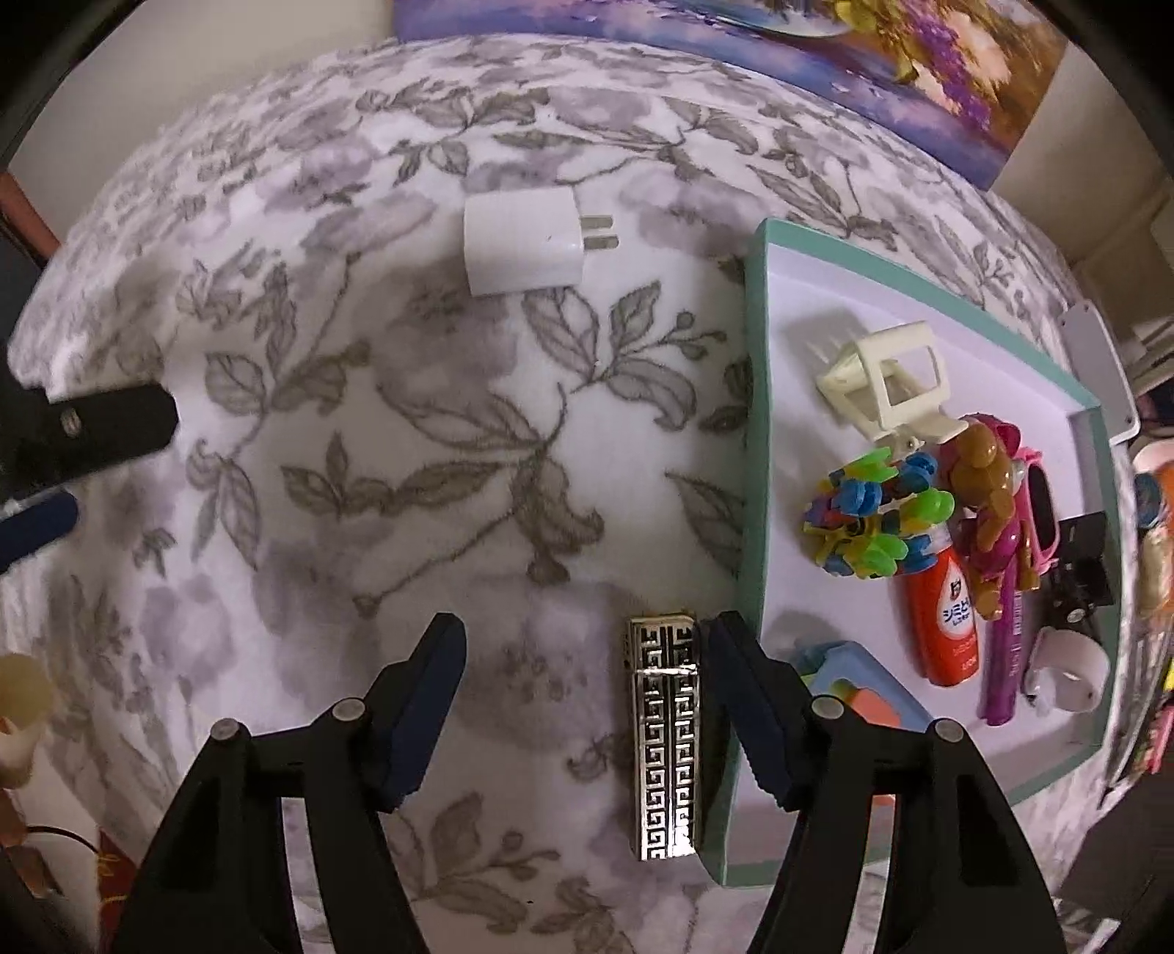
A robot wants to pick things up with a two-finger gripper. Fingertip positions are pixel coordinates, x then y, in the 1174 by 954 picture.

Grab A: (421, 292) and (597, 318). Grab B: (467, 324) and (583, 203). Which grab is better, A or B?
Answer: B

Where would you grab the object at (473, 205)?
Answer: [[443, 264], [605, 244]]

